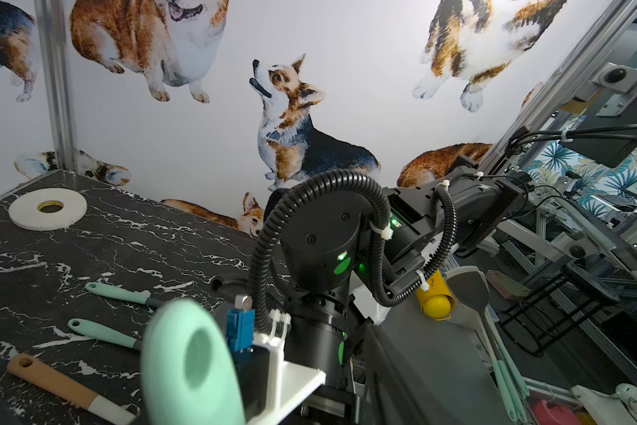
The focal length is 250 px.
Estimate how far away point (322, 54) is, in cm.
53.0
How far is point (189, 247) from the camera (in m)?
0.600
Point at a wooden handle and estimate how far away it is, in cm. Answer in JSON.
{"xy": [25, 365], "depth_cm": 34.2}
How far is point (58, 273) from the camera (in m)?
0.447
